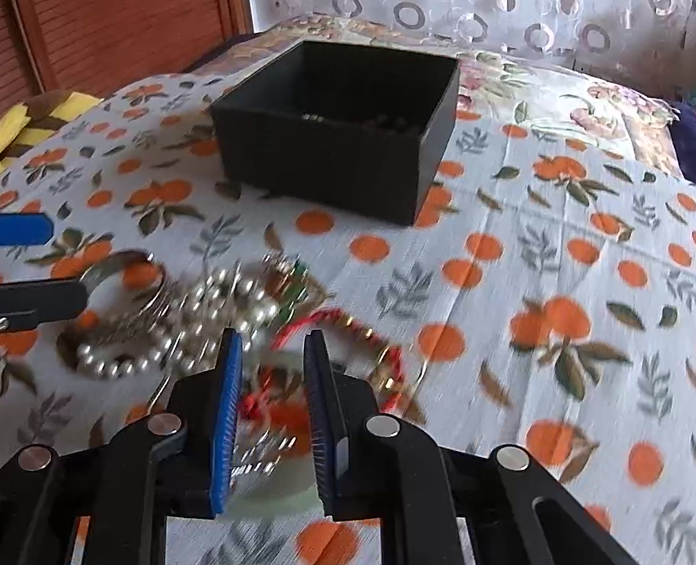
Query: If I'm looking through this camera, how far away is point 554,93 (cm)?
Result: approximately 97.4 cm
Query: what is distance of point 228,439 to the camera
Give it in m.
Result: approximately 0.077 m
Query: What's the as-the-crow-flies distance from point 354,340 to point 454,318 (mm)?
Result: approximately 48 mm
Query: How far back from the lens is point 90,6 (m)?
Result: approximately 0.693 m
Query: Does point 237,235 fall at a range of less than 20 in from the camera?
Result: yes
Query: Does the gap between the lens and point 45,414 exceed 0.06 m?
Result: yes
